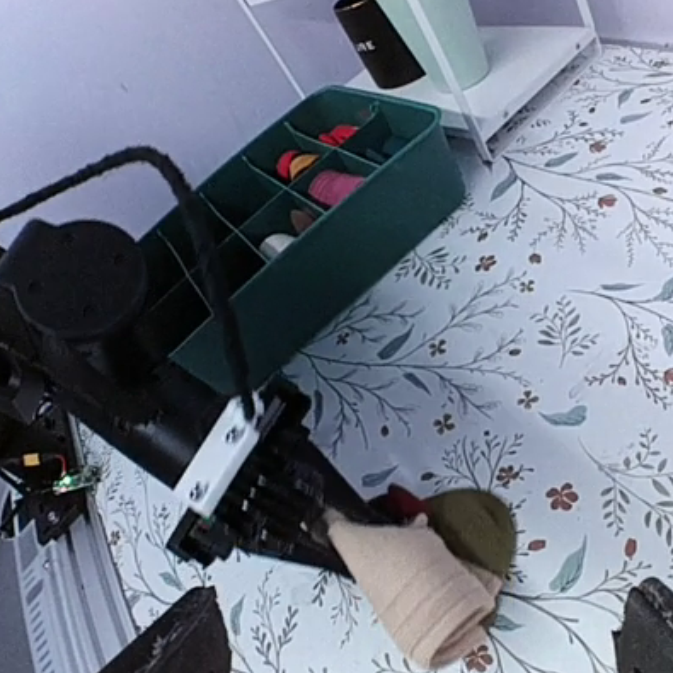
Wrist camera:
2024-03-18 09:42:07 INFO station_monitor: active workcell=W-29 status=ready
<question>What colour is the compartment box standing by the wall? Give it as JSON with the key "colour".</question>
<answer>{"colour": "dark green"}</answer>
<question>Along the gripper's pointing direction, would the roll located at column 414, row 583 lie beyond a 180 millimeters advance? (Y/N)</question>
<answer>N.</answer>
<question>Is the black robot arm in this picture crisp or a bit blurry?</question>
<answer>A bit blurry</answer>
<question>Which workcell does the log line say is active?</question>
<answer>W-29</answer>
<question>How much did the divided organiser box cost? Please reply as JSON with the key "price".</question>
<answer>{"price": "can't tell from the photo"}</answer>
